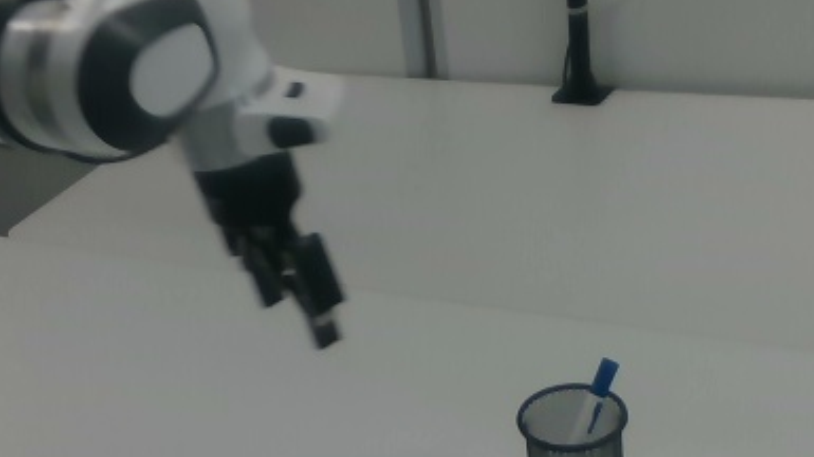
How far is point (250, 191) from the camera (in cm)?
92.2
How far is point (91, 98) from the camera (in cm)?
77.7
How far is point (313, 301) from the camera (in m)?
0.943
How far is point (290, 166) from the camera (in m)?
0.941
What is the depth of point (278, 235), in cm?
94.5
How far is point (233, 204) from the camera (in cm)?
92.7
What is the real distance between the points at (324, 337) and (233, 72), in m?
0.217
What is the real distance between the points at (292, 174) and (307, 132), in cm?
6.6
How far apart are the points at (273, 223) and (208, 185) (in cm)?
5.5
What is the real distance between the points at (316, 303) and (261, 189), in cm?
9.2
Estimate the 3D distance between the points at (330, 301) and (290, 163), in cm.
10.5
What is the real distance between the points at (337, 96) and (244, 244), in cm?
15.0
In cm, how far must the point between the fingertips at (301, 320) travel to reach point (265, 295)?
4.5
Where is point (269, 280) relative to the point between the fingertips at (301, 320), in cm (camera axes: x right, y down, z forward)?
-2.8, -3.4, 2.0
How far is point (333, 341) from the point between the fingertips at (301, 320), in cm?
5.5
